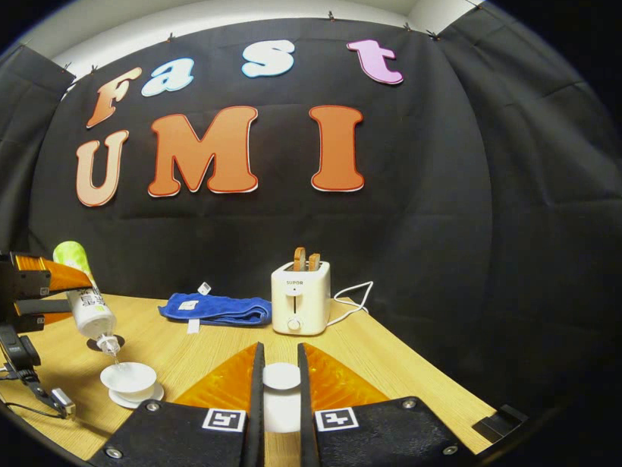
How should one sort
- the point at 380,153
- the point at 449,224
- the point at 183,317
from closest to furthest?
the point at 183,317 < the point at 449,224 < the point at 380,153

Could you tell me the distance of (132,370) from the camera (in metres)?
0.203

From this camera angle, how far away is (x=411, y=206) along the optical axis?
2.179 feet

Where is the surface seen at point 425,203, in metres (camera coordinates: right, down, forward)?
(0.331, -0.096, 0.644)

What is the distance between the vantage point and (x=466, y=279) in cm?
56.3

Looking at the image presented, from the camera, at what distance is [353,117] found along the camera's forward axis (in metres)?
0.647

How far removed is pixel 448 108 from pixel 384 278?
630 mm

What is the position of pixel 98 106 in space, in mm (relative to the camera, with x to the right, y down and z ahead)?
(-916, -669, 619)

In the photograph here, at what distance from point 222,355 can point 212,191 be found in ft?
1.666

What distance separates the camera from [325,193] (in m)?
0.677

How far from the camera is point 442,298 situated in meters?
0.607

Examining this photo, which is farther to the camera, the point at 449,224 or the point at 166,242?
the point at 166,242

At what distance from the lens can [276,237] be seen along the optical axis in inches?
27.39

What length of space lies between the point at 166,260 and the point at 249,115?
58.4cm

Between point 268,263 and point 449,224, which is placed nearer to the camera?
point 449,224

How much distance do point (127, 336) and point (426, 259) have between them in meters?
0.812

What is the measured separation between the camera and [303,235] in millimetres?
697
